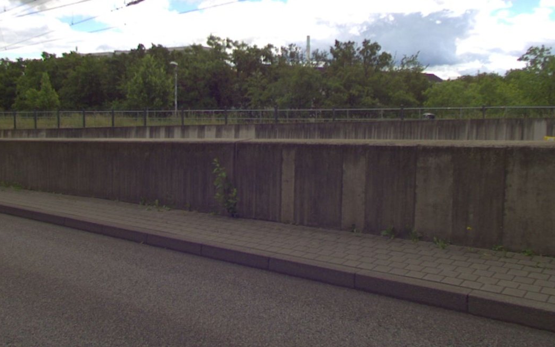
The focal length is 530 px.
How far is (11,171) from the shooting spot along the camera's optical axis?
11.3 metres

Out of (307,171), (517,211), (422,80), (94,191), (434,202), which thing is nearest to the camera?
(517,211)

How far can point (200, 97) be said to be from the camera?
6277cm

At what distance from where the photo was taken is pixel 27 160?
1086cm

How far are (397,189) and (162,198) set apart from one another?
390cm

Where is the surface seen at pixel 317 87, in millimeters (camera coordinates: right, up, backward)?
(4157, 8804, -55005)

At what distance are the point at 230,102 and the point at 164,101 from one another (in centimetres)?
3681

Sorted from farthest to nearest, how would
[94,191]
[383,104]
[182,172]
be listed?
[383,104] > [94,191] > [182,172]

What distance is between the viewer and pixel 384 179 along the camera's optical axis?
19.9 ft

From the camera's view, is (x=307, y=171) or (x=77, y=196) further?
(x=77, y=196)

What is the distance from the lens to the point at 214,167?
755cm

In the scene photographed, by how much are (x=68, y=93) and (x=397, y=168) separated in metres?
74.1

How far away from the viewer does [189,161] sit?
7886mm

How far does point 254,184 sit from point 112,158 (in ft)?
10.4

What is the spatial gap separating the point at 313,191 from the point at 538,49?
3593 cm

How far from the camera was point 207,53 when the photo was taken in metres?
64.2

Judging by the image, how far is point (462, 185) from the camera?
5573 millimetres

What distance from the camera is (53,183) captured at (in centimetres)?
1032

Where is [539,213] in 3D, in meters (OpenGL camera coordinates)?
(2.48, -0.36, -5.24)

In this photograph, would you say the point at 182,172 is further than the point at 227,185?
Yes

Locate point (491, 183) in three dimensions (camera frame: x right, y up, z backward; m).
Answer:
(2.11, -0.09, -5.41)

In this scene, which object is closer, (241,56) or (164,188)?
(164,188)

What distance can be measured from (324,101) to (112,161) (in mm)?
45403
